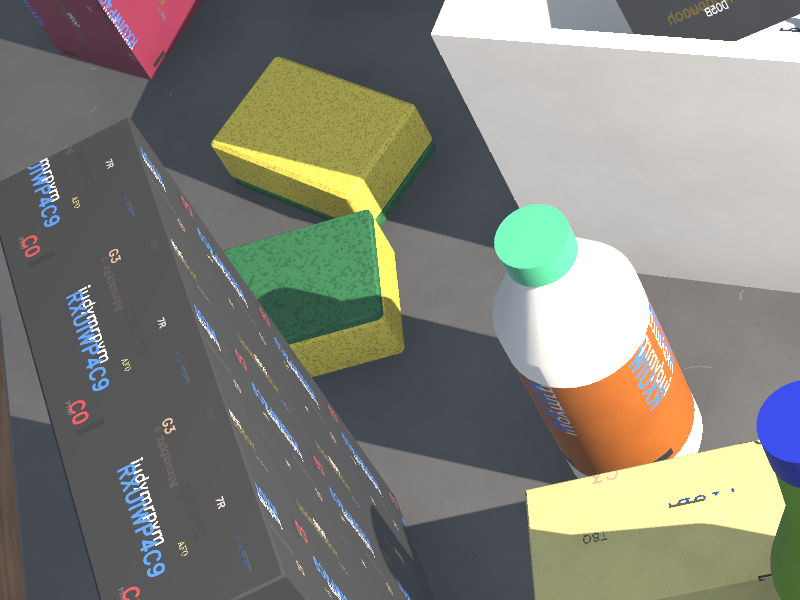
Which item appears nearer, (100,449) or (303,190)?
(100,449)

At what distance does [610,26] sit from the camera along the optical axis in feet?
3.648

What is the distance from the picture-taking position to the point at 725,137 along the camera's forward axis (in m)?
0.956

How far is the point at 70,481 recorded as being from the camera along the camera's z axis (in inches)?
29.57

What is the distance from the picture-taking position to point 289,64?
1173 mm

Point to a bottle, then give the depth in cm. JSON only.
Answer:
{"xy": [589, 347], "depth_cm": 92.5}

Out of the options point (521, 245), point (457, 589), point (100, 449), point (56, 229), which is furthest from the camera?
point (457, 589)

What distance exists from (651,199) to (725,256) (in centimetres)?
4.7

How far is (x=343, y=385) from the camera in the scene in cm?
109.8

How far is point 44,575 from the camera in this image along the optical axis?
1.096 metres

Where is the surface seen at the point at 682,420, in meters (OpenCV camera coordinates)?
(0.119, 0.051, 0.994)

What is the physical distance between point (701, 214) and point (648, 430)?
102 mm

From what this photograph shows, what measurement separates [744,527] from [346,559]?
0.544 ft

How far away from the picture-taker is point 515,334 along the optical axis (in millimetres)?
934

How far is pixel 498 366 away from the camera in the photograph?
107.5 cm

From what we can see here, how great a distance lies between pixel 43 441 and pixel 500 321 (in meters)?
0.297

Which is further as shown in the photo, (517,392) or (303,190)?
(303,190)

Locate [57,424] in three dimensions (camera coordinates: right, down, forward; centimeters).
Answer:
(-11.1, 4.0, 76.6)
